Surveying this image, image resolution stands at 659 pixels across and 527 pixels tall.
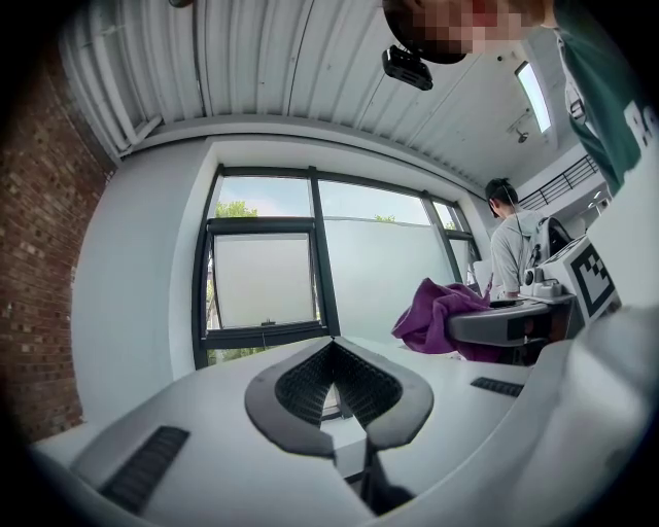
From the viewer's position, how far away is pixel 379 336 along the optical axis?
3.912 feet

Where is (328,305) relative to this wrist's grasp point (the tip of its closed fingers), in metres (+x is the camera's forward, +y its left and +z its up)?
(0.924, 0.023, -0.241)

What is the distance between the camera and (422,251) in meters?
1.655

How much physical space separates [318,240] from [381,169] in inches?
47.77

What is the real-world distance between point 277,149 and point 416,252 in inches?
69.96

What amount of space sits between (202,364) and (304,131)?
1985 millimetres

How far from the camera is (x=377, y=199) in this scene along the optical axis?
175.3 centimetres

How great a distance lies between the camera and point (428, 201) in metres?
1.961

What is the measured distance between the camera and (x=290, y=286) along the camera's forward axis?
124.8 cm

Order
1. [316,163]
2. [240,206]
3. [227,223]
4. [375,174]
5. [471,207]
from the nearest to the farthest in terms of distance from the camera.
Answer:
[227,223]
[240,206]
[316,163]
[375,174]
[471,207]

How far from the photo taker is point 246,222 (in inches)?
42.81

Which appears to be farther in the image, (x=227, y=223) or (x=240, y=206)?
(x=240, y=206)

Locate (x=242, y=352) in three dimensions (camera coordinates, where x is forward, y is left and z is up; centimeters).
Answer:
(88.1, 59.9, -61.4)

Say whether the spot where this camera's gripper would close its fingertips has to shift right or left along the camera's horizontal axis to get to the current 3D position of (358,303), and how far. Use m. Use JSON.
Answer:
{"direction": "right", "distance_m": 0.218}

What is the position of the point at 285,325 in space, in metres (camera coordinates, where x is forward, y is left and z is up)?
(0.933, 0.291, -0.409)

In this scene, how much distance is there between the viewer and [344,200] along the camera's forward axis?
158.6 centimetres

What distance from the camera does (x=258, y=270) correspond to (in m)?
1.179

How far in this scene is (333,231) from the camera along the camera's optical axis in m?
1.380

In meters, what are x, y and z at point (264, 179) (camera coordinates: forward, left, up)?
(1.401, 0.681, 0.840)

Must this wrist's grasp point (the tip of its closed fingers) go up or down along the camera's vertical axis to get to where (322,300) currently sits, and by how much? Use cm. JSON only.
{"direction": "down", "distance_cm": 21.1}

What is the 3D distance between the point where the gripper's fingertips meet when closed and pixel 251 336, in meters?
0.981

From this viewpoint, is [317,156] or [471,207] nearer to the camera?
[317,156]

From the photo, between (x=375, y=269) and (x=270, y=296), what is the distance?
943mm

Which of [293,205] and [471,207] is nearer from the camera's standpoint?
[293,205]

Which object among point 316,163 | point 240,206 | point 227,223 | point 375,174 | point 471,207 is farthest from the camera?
point 471,207

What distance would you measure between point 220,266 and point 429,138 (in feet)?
8.938

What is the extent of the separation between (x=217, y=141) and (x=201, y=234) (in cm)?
84.1
